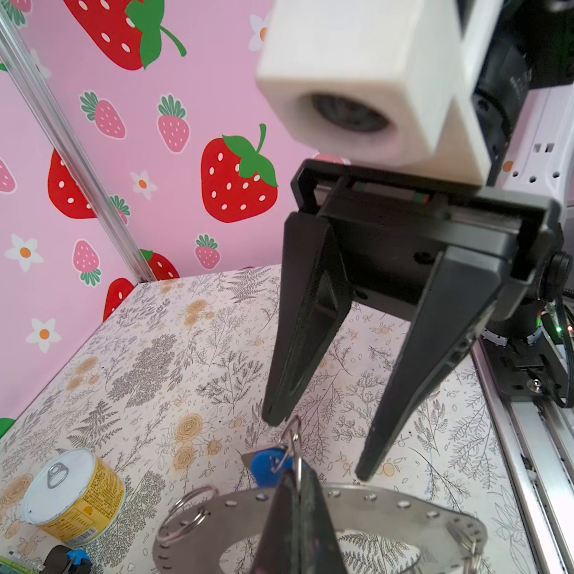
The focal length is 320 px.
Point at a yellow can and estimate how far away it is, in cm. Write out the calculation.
Pixel: (75, 495)
Edges: (40, 472), (109, 524)
Size in pixels = sqrt((109 - 40)^2 + (524 - 472)^2) = 86 px
True size ≈ 9.5 cm
Depth = focal length * true size / size in pixels = 320 * 9.5 / 86 = 35.3 cm
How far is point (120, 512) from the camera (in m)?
0.366
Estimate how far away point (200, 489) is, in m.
0.348
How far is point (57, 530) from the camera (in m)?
0.324
